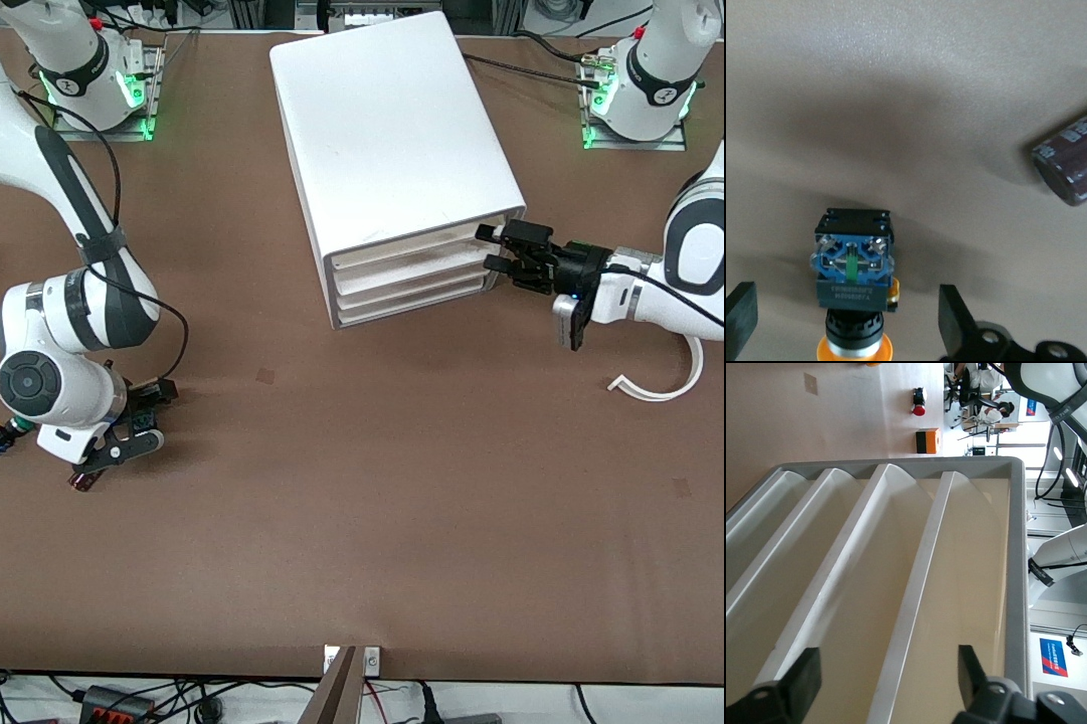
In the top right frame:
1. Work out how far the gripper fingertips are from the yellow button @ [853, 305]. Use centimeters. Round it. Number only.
2
